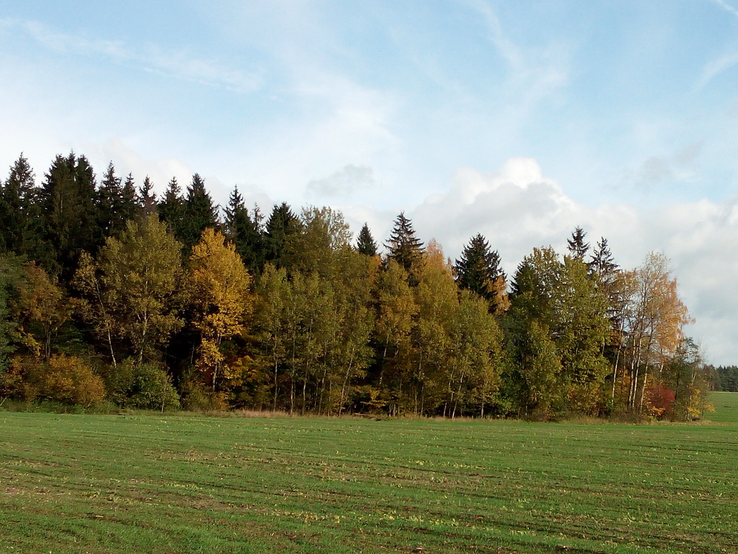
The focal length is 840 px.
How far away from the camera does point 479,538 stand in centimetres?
1835

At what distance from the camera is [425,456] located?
35.9 m

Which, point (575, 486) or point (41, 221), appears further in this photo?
point (41, 221)

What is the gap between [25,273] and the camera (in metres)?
69.8

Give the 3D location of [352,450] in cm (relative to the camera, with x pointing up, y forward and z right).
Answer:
(-798, 3820, -63)

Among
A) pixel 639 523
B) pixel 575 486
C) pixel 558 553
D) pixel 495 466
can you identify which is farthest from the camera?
pixel 495 466

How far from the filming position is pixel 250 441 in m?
41.0

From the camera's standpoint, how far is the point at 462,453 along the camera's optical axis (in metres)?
38.0

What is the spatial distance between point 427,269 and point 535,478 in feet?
166

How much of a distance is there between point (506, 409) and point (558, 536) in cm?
5720

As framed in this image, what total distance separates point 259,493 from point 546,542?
939 cm

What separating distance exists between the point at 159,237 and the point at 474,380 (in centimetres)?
2916

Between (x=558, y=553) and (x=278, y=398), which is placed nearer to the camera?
(x=558, y=553)

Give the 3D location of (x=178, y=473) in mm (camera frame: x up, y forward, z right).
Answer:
(-6590, 28366, -6208)

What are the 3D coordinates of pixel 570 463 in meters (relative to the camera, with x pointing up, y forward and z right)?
(-7.96, 34.52, 8.56)

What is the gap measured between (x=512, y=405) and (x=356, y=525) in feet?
189

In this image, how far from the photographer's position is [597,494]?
2537 centimetres

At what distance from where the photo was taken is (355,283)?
74.7m

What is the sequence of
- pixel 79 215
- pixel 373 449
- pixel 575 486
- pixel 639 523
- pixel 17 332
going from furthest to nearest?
pixel 79 215, pixel 17 332, pixel 373 449, pixel 575 486, pixel 639 523

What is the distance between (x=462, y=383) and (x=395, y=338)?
7307 mm

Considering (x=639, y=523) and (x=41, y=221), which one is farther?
(x=41, y=221)

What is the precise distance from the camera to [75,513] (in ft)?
67.9

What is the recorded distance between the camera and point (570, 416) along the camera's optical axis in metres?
76.2
